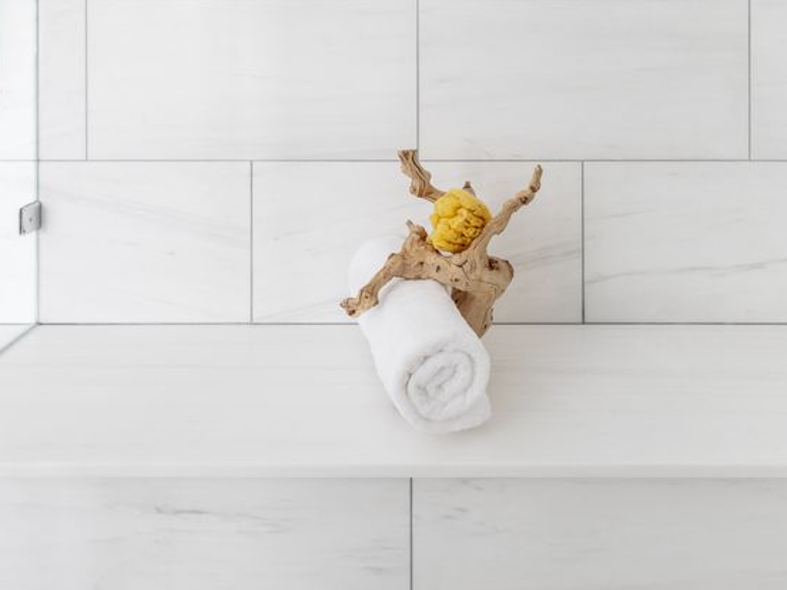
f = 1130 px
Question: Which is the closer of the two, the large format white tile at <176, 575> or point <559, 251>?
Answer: large format white tile at <176, 575>

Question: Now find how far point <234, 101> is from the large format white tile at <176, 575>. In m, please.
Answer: 0.84

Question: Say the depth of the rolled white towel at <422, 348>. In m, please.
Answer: 1.55

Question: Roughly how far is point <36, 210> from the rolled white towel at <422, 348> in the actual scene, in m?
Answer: 0.89

